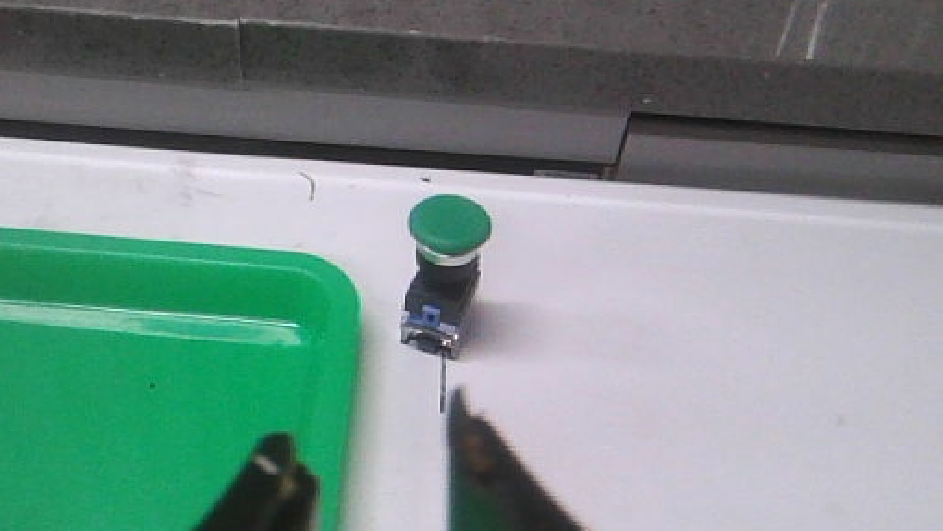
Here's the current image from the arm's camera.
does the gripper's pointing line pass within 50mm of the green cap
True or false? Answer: False.
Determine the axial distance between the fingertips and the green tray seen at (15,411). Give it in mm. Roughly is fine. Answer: 262mm.
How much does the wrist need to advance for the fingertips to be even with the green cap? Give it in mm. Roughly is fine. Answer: 291mm.
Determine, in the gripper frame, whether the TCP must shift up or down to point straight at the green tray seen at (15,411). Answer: Down.
